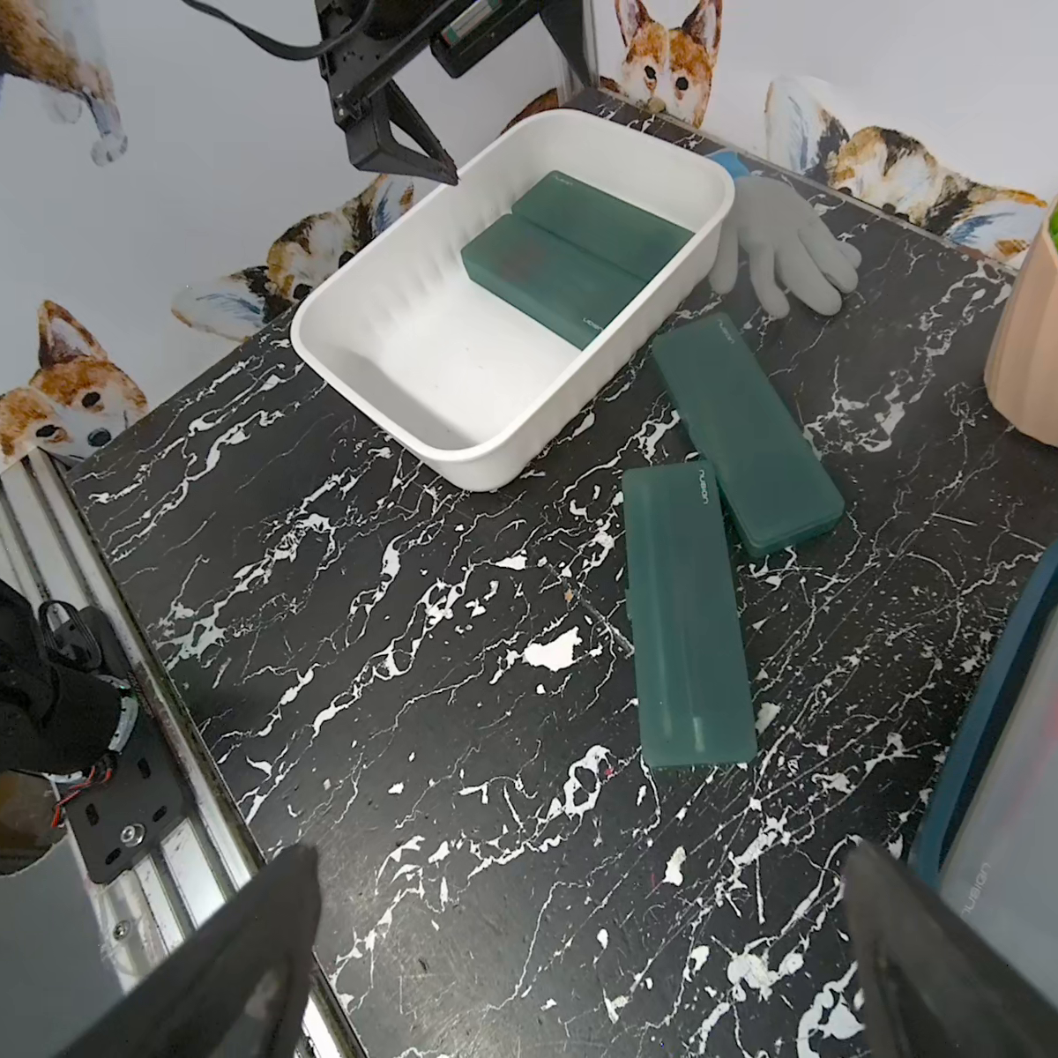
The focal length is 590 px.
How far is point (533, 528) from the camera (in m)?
0.461
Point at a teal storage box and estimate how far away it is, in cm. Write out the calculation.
Position in the image: (687, 637)
Edges: (666, 465), (701, 763)
Span in pixels = sqrt((701 - 666)^2 + (763 - 465)^2) = 300 px
Actual span ≈ 19.2 cm
Depth = focal length * actual span / span in pixels = 590 * 19.2 / 300 = 37.8 cm
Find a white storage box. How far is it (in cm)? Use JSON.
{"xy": [451, 368], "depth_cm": 54.6}
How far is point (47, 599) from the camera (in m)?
0.507
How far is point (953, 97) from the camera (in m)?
0.500
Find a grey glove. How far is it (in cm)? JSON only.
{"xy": [798, 255], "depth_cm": 51.3}
